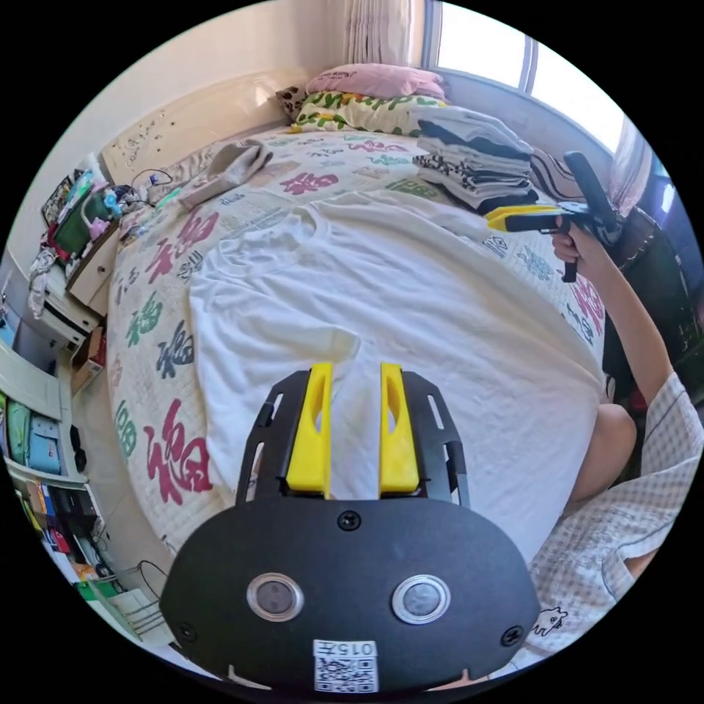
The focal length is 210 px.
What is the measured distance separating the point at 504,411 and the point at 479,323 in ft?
0.330

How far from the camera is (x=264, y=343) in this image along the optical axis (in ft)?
0.656

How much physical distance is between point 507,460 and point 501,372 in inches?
3.67

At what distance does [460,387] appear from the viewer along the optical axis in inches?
7.25

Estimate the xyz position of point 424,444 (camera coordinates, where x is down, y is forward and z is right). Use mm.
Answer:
(33, 72, 27)

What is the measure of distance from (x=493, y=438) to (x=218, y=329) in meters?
0.315

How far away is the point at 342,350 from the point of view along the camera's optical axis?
7.80 inches

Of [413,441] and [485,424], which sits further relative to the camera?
[485,424]

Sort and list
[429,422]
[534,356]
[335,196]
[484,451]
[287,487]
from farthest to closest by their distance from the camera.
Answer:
1. [335,196]
2. [534,356]
3. [484,451]
4. [429,422]
5. [287,487]

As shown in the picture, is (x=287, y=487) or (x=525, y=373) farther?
(x=525, y=373)

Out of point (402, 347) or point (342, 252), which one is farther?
point (342, 252)

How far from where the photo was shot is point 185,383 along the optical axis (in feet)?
0.605

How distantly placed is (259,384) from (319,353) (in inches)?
2.58

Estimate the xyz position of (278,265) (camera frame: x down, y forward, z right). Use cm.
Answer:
(-12.1, 23.9, -10.0)

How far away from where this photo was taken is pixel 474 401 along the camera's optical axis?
17.9 centimetres

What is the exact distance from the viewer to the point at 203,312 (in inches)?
8.46

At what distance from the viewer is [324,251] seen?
0.247m

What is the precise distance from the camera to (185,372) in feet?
0.620

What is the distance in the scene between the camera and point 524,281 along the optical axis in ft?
0.758

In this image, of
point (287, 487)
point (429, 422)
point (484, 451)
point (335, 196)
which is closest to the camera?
point (287, 487)

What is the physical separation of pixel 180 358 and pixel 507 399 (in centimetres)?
37.5

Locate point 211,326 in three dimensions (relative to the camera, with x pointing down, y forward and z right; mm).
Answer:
(-38, 208, -171)

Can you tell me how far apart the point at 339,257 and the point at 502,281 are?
22.4 cm
